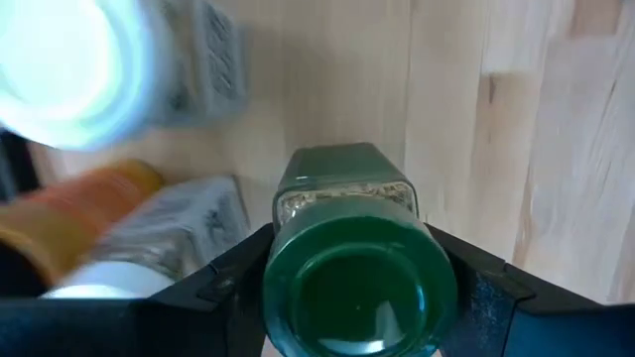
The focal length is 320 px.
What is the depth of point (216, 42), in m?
0.114
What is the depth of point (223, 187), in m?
0.167
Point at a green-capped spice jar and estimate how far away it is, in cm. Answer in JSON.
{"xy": [360, 288], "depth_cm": 7.3}
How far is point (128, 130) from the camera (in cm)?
7.6
